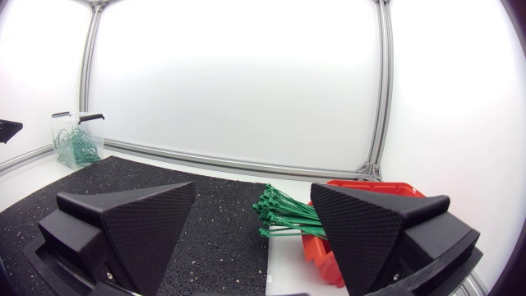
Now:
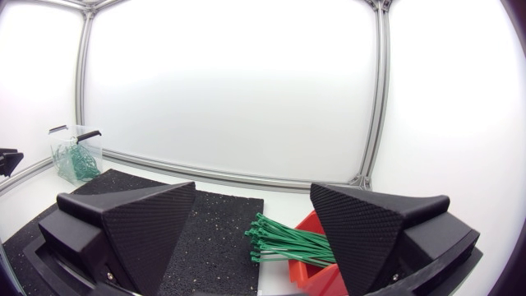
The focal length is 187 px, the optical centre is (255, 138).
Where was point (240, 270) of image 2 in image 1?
[246, 251]
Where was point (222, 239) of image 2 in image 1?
[226, 220]
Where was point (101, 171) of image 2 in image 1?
[101, 157]
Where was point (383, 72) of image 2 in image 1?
[387, 61]
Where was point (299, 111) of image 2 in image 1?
[306, 97]
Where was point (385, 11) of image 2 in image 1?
[385, 2]
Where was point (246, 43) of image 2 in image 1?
[253, 32]
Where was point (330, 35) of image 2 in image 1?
[335, 25]
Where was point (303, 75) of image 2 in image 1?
[309, 62]
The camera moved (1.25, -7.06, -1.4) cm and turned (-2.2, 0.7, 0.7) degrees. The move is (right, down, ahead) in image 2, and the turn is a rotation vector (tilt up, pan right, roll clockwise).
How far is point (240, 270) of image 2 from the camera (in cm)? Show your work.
Same point in image 1: (246, 251)
Lens distortion: too large to triangulate
Depth by eye ≈ 28.5 cm
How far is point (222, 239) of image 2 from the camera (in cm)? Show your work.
Same point in image 1: (226, 220)
Lens distortion: too large to triangulate
Depth by eye ≈ 36.2 cm
